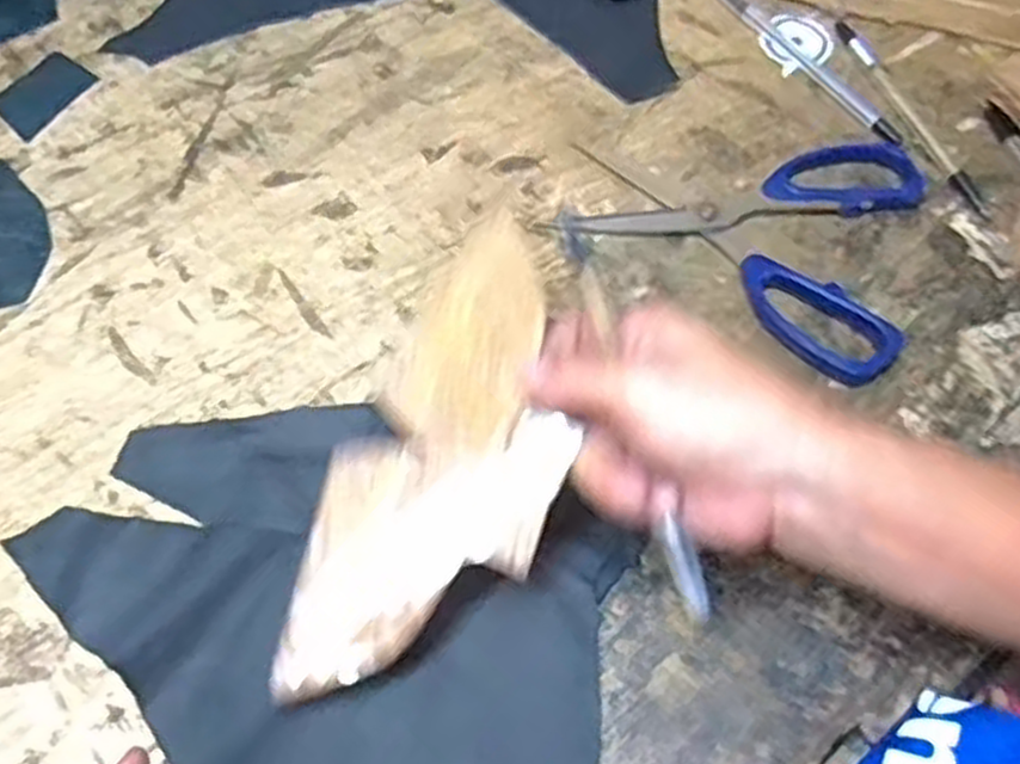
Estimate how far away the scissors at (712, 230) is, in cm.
45.5
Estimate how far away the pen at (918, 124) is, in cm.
49.1
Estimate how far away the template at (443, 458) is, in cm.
33.8
